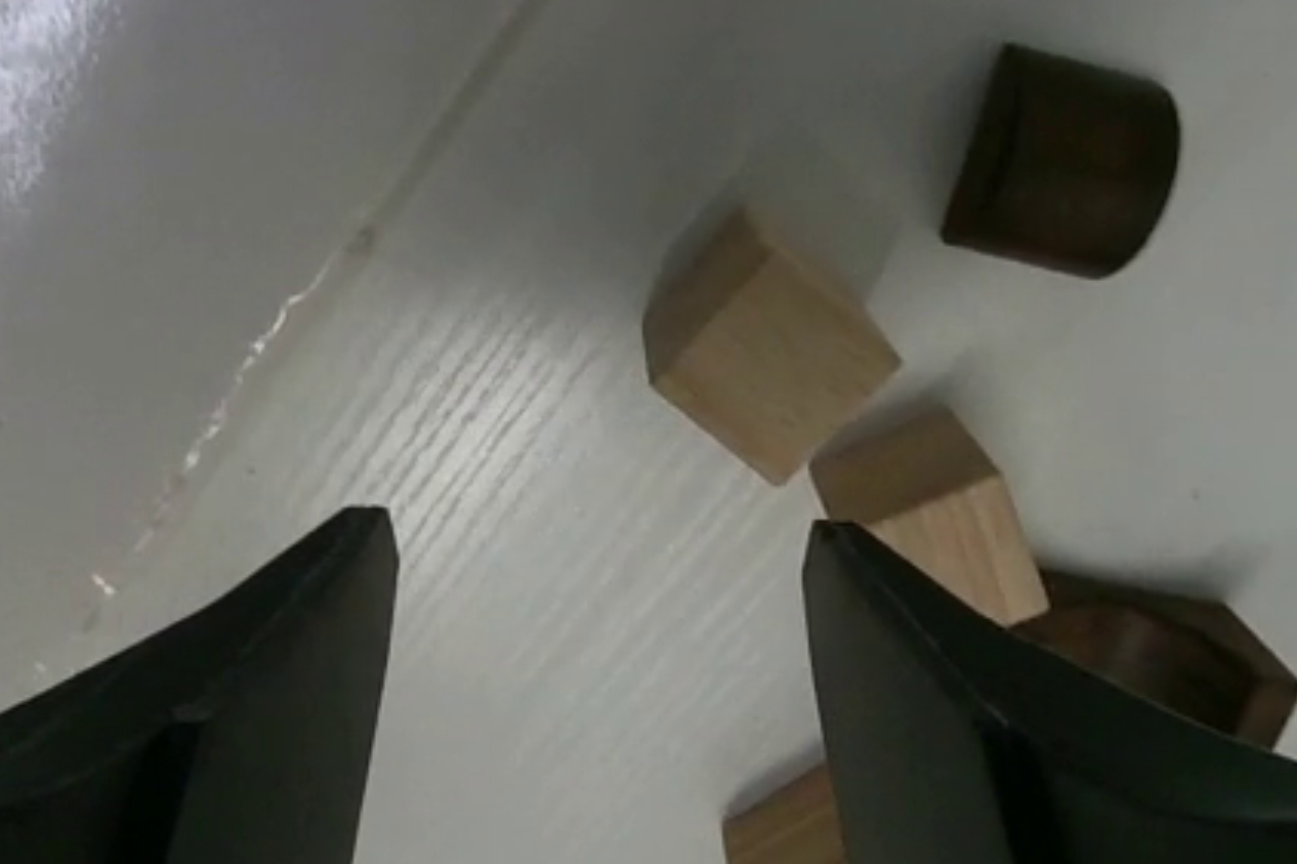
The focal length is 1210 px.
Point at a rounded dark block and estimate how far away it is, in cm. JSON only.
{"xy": [1074, 149], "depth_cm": 19.5}
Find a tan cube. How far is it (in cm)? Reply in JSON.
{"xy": [766, 355], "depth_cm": 19.3}
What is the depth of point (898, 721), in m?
0.102
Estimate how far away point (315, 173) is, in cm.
20.2
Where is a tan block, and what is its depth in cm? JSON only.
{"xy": [782, 847], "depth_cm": 24.2}
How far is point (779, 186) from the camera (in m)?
0.211
